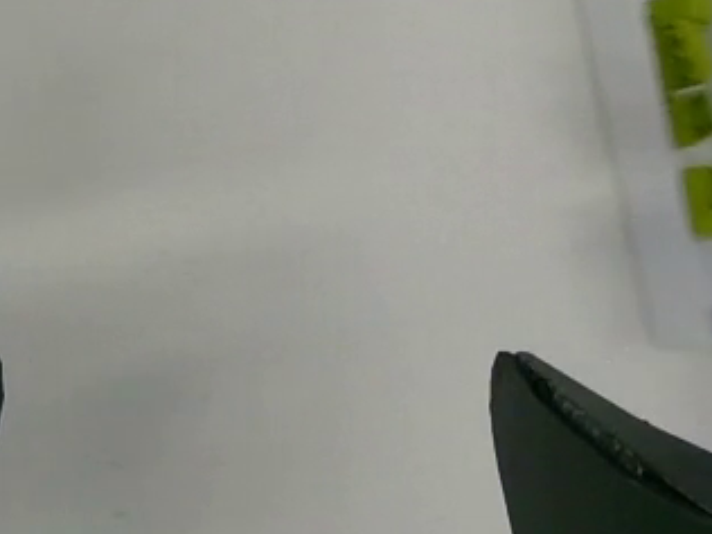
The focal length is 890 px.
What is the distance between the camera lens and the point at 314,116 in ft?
1.492

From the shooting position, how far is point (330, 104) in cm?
46.1

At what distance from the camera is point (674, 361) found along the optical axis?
621mm

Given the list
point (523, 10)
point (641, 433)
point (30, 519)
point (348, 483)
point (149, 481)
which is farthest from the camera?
point (523, 10)

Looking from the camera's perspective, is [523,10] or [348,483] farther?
[523,10]

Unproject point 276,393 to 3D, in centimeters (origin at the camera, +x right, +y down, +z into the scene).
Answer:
(-4.0, 6.2, 43.3)

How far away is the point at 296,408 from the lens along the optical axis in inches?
17.28

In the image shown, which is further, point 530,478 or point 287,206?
point 287,206

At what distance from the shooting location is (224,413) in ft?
1.363

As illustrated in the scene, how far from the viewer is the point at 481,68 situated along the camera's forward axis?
1.729ft

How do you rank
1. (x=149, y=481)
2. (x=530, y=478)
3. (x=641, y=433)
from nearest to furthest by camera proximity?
(x=641, y=433) < (x=530, y=478) < (x=149, y=481)

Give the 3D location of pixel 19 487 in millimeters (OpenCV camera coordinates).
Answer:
(-141, 92, 357)

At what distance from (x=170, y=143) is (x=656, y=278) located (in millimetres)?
342

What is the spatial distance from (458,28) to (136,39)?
20.2cm

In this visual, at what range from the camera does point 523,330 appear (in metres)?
0.536

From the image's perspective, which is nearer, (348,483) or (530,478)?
(530,478)

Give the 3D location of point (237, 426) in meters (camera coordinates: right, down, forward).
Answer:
(-0.057, 0.076, 0.419)

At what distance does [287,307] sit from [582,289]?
0.717 feet

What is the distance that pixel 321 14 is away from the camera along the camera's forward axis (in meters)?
0.461

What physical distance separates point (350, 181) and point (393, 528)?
185 millimetres

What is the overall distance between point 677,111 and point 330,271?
285mm

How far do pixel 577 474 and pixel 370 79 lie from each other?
0.387 metres

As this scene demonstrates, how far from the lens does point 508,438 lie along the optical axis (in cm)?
14.4
